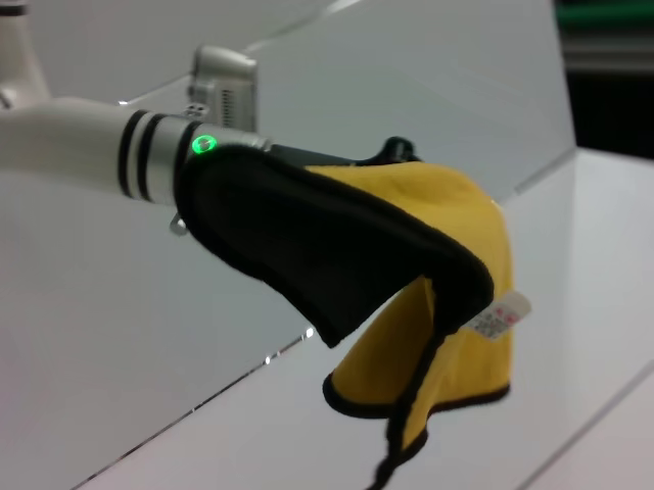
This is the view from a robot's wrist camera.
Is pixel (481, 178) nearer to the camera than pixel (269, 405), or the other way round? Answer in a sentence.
Pixel (269, 405) sits closer.
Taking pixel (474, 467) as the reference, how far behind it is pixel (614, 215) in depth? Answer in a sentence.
Depth difference is 28.3 centimeters.
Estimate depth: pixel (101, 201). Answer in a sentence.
I'd estimate 74.7 centimeters.
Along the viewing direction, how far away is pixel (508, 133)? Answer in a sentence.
Pixel (508, 133) sits about 108.3 centimeters away.
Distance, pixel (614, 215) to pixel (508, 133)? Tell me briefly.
23.1 centimeters
